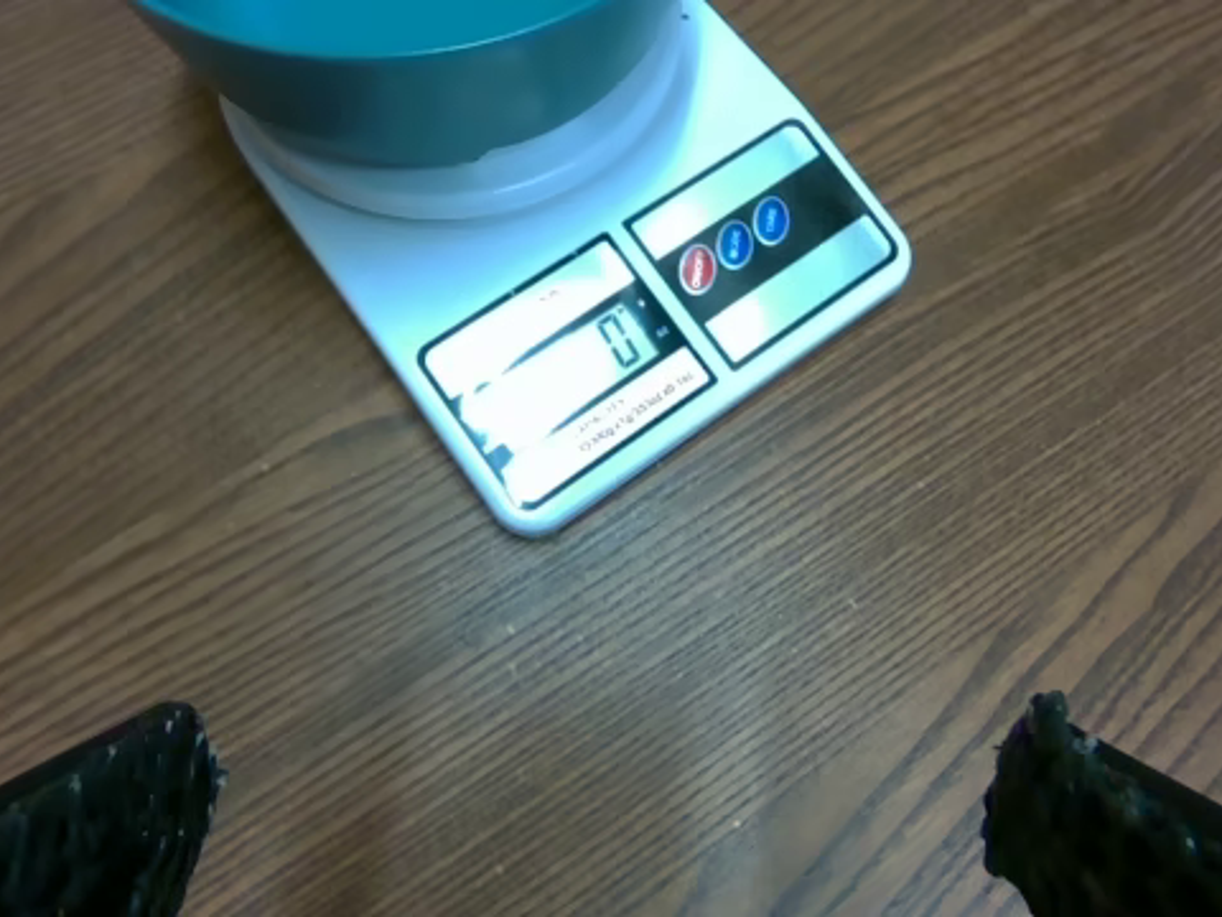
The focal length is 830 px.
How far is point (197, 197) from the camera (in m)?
0.269
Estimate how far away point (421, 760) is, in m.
0.223
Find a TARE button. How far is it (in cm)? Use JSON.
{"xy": [772, 217], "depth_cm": 25.2}
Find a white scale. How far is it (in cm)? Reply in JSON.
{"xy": [596, 278], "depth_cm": 24.2}
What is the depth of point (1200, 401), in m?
0.261
